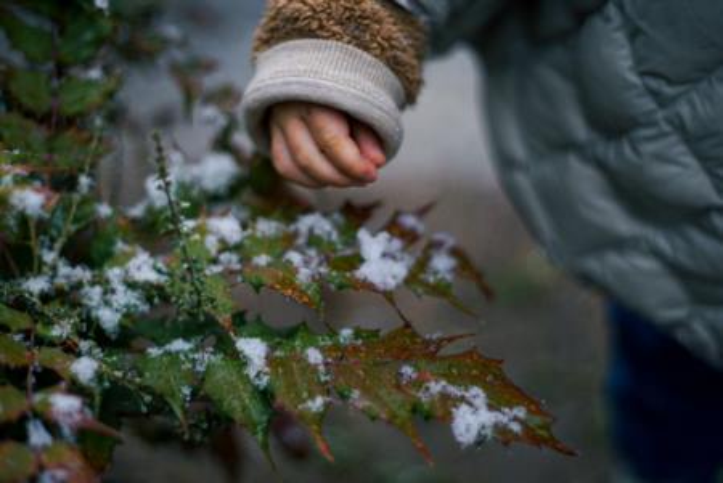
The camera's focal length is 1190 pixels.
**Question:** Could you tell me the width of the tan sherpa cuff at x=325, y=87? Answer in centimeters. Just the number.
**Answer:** 8.1

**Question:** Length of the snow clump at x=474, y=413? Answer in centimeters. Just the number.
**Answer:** 4.9

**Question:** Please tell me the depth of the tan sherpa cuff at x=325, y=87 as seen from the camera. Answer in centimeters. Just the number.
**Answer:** 62.6

